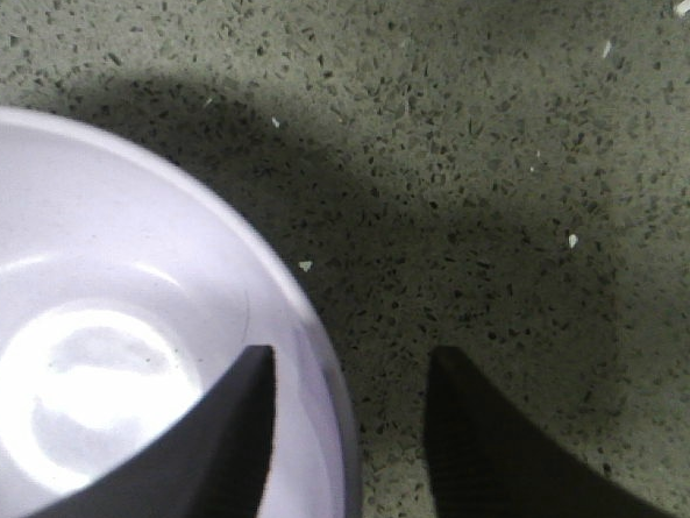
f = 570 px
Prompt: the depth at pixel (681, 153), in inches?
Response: 6.3in

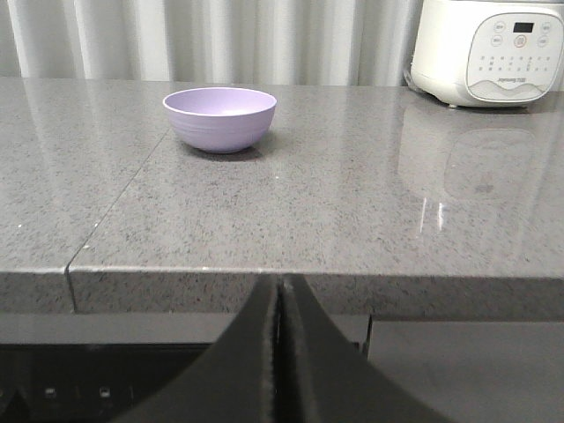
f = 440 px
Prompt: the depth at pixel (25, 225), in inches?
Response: 14.3in

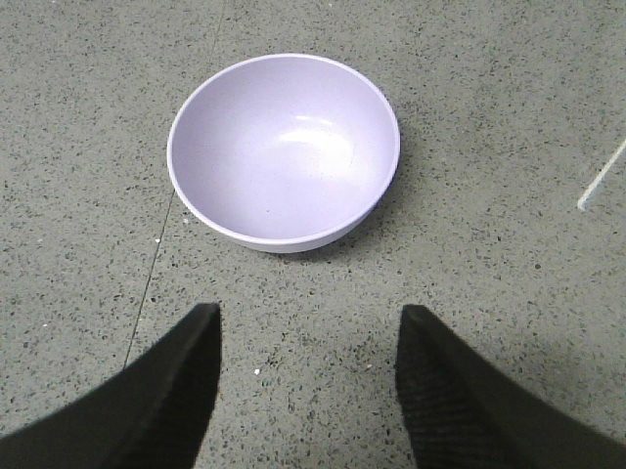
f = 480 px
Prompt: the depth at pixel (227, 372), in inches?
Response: 10.9in

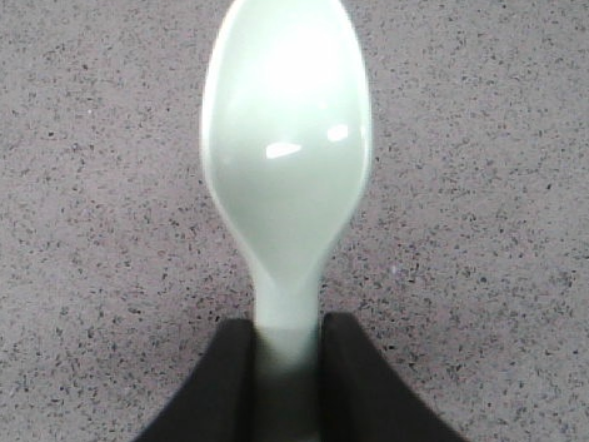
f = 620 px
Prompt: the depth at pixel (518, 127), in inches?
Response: 14.1in

